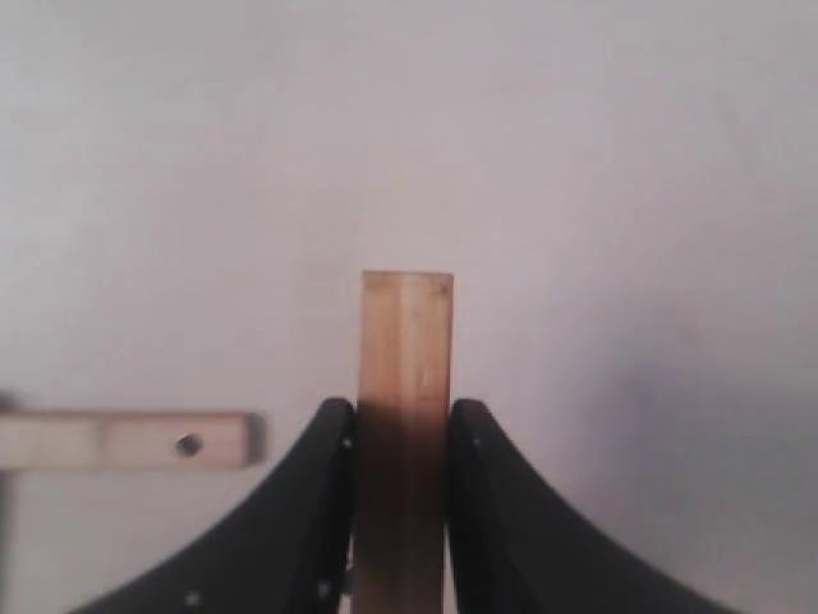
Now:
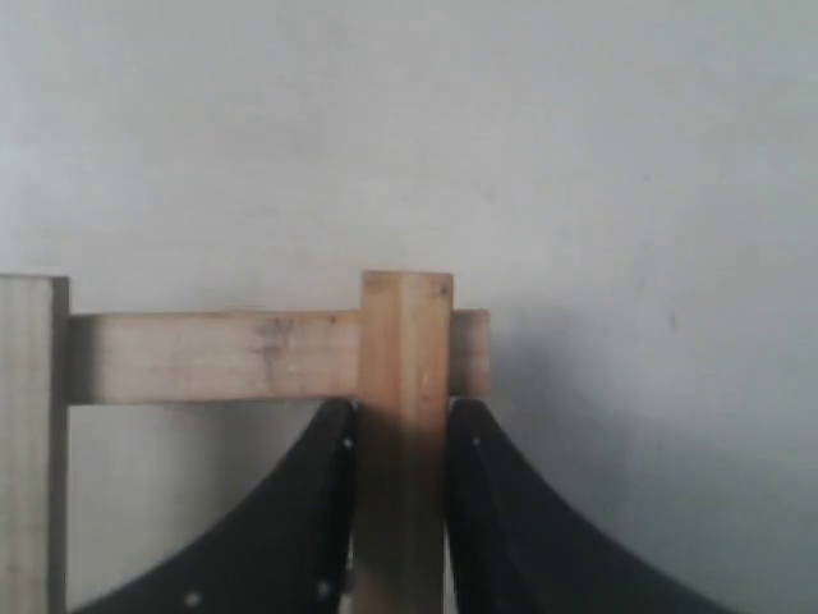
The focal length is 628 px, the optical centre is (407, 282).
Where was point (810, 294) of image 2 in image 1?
out of view
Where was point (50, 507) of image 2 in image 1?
out of view
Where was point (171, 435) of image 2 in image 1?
out of view
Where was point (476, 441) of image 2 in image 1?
on the gripper
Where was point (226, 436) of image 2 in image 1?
out of view
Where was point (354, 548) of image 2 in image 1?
on the gripper
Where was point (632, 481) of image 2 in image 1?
out of view
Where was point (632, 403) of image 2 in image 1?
out of view
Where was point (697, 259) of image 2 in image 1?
out of view
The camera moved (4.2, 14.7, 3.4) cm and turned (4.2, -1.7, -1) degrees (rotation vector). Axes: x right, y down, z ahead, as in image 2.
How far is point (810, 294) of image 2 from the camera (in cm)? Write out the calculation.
Same point in image 1: out of view, so can't triangulate
Depth ≈ 16.7 cm
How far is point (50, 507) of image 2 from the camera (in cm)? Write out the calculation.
Same point in image 1: out of view, so can't triangulate
Depth ≈ 10.0 cm
